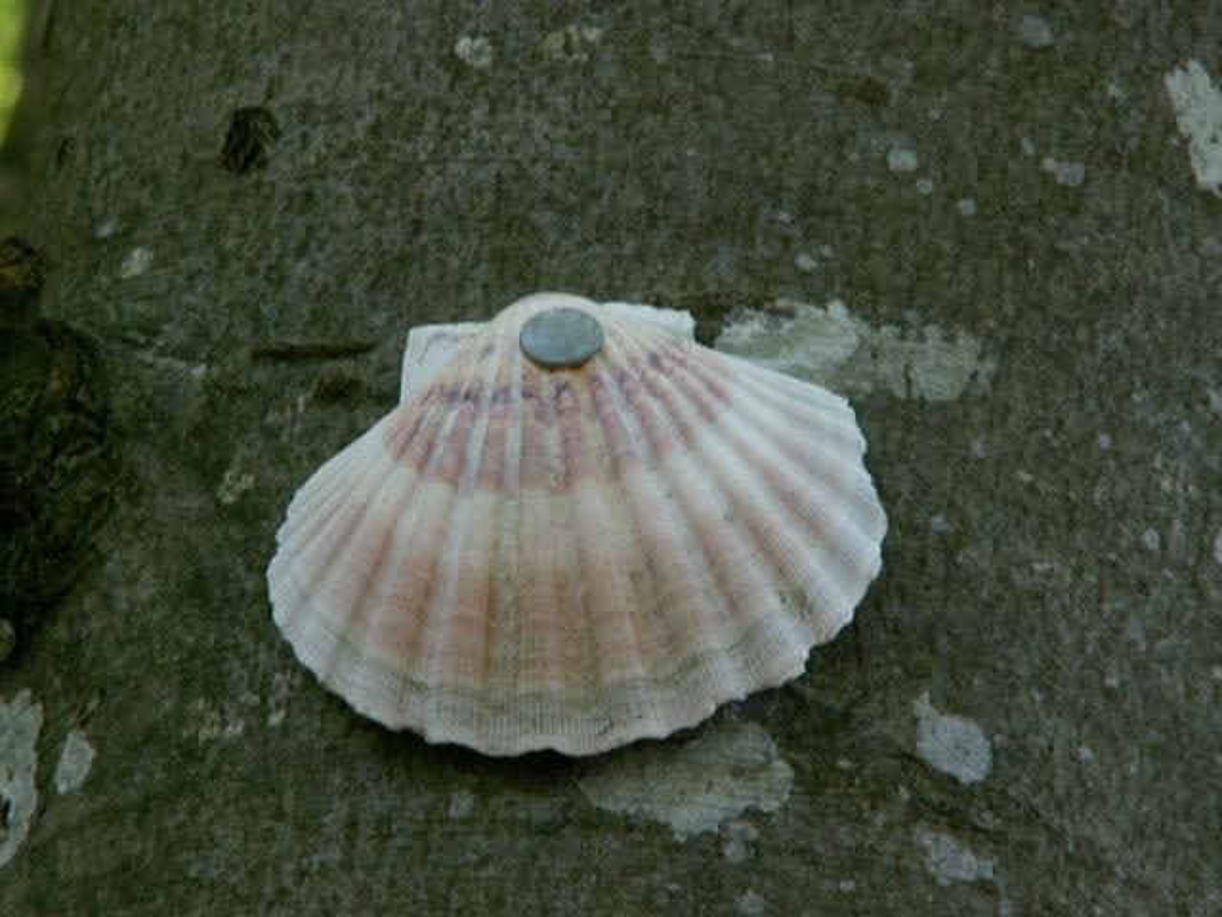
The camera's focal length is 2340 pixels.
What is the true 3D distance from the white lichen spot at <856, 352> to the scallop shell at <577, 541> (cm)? Looks like 6.8 centimetres.
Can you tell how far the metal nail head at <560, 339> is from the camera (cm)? Its depth is about 42.9 centimetres.
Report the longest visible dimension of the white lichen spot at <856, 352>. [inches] Best guess, 2.0 inches.
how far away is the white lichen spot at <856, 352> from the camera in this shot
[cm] That's 44.5 centimetres.
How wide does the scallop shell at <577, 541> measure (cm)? I'd estimate 11.0 centimetres.
